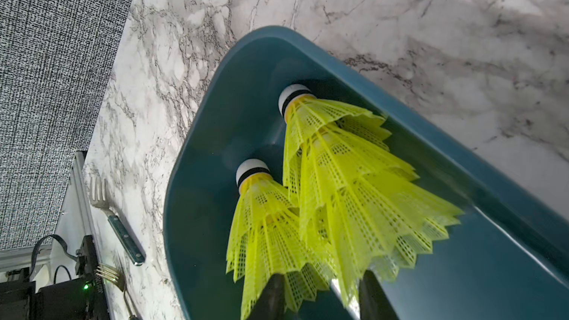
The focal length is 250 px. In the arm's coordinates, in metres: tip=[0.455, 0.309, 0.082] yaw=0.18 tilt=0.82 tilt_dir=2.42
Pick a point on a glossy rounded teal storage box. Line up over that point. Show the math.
Glossy rounded teal storage box: at (519, 302)
Spot straight below the gripper: (384, 251)
Offset right in the picture ≈ 0.063 m
Offset up in the picture ≈ -0.010 m
Picture right, in the arm's axes = (cos(yaw), sin(yaw)) = (cos(0.18), sin(0.18)) = (0.984, 0.179)
Picture up, in the arm's axes = (-sin(yaw), cos(yaw)) = (-0.179, 0.984)
Move = offset right · picture right + offset up · picture up = 0.063 · (0.984, 0.179) + (-0.010) · (-0.179, 0.984) = (0.064, 0.001) m
Target = tip + move = (0.455, 0.309) + (0.064, 0.001) = (0.519, 0.310) m
Distance to move = √(0.064² + 0.001²) = 0.064 m
Lined up before the move (within 0.02 m)? 0.064 ≥ 0.02, so no
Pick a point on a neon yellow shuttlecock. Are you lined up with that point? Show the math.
Neon yellow shuttlecock: at (266, 247)
Spot straight below the gripper: (384, 251)
Offset right in the picture ≈ -0.042 m
Offset up in the picture ≈ 0.007 m
Picture right, in the arm's axes = (cos(yaw), sin(yaw)) = (cos(0.18), sin(0.18)) = (0.984, 0.179)
Picture up, in the arm's axes = (-sin(yaw), cos(yaw)) = (-0.179, 0.984)
Move = offset right · picture right + offset up · picture up = -0.042 · (0.984, 0.179) + 0.007 · (-0.179, 0.984) = (-0.043, -0.001) m
Target = tip + move = (0.455, 0.309) + (-0.043, -0.001) = (0.412, 0.308) m
Distance to move = √((-0.043)² + (-0.001)²) = 0.043 m
Lined up (within 0.02 m)? 0.043 ≥ 0.02, so no
